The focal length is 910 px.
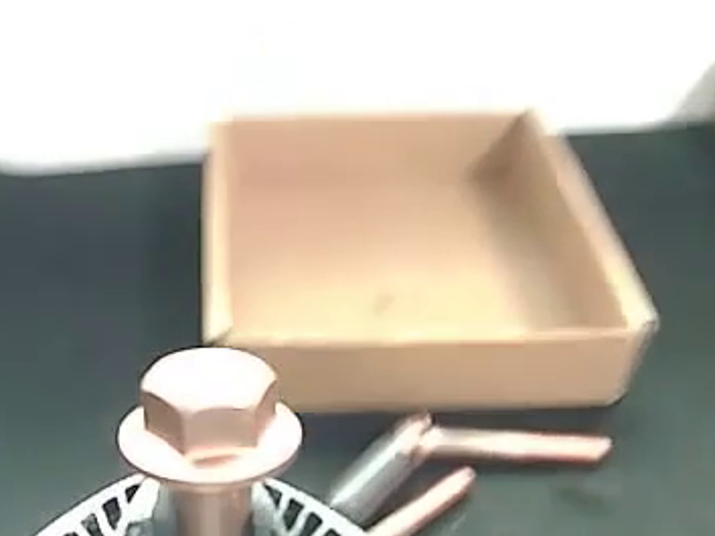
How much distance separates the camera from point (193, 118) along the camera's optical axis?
17.93 inches

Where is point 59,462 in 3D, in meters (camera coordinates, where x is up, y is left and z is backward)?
(-0.069, 0.106, -0.315)

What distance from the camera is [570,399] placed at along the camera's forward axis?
1.118 feet

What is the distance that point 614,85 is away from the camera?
49.8cm

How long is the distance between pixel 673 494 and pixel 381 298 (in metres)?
0.136

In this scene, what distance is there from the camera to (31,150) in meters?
0.446

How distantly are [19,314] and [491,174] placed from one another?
0.226 m

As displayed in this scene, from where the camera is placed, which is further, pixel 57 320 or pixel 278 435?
pixel 57 320

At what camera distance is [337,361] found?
12.29 inches

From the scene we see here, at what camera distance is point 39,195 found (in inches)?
17.32

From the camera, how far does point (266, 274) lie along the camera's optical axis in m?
0.396

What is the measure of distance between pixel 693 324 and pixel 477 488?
0.134 metres

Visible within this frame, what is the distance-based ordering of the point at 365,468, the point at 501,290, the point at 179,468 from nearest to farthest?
the point at 179,468, the point at 365,468, the point at 501,290

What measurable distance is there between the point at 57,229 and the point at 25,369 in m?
0.091

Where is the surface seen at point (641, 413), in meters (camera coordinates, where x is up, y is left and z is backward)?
(-0.055, -0.107, -0.351)

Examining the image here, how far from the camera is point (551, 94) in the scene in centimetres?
49.3

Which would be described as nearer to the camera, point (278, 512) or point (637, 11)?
point (278, 512)

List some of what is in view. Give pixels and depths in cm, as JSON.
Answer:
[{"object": "copper bolt", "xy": [207, 445], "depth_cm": 10.8}]
